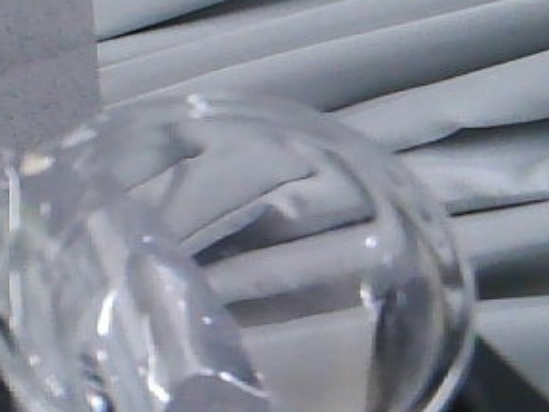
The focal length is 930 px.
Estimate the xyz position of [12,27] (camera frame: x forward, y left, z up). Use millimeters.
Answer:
(569, 164, 111)

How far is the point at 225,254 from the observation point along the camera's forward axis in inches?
5.46

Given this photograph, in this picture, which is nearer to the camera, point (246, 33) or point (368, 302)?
point (368, 302)

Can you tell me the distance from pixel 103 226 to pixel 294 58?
21.24 inches

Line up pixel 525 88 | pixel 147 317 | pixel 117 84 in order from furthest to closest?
pixel 117 84, pixel 525 88, pixel 147 317

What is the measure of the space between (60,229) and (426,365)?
4.2 centimetres

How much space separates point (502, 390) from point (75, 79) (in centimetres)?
59.2

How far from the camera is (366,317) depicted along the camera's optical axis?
0.139 metres

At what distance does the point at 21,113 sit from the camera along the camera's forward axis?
0.562 metres

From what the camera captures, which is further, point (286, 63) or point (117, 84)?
point (117, 84)

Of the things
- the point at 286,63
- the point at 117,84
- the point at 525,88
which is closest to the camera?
the point at 525,88

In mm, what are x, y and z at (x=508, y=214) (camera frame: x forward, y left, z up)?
(591, -144, -4)

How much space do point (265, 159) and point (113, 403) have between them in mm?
39

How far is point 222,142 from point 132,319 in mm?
26

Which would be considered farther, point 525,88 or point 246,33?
point 246,33

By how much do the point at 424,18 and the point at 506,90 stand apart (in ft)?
0.251

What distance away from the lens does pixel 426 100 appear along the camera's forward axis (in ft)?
2.017

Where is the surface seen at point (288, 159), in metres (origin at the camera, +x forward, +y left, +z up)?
(0.138, -0.002, 0.007)

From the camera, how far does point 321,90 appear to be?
0.648m

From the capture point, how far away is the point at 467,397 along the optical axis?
9.3 cm

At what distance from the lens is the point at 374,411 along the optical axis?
11.8 cm

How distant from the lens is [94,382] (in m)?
0.125

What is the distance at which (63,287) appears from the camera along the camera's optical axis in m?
0.110
